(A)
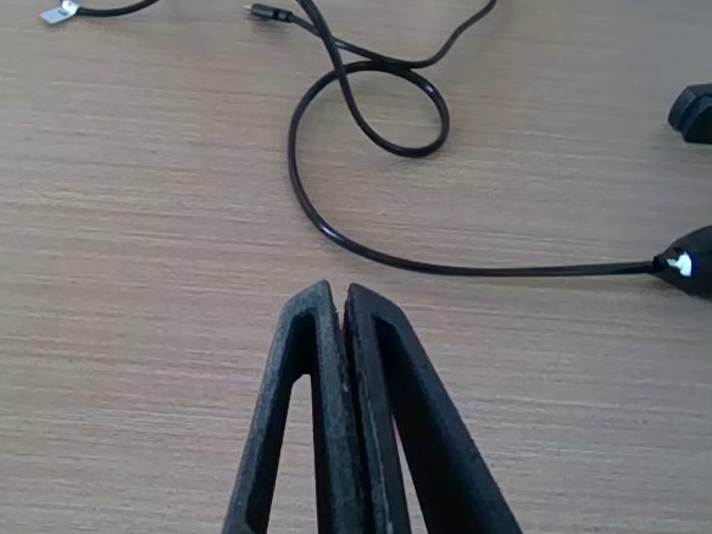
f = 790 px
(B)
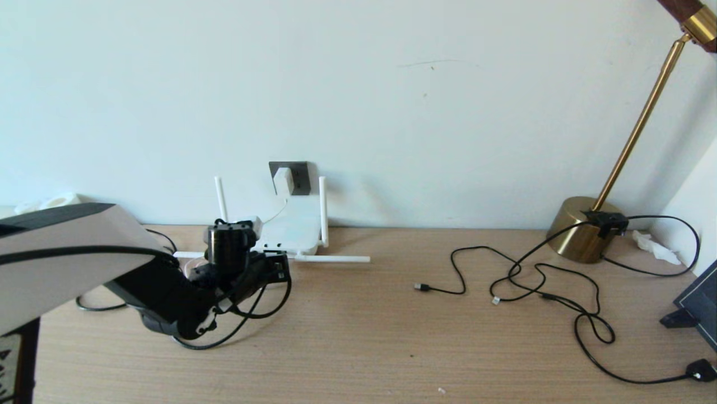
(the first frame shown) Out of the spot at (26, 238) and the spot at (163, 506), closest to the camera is the spot at (163, 506).
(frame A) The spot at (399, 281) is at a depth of 303 mm.
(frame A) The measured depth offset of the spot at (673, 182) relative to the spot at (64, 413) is 110 mm.
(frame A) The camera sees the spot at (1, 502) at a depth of 226 mm.
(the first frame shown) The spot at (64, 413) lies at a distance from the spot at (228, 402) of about 54 mm.
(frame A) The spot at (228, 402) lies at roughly 259 mm from the camera.
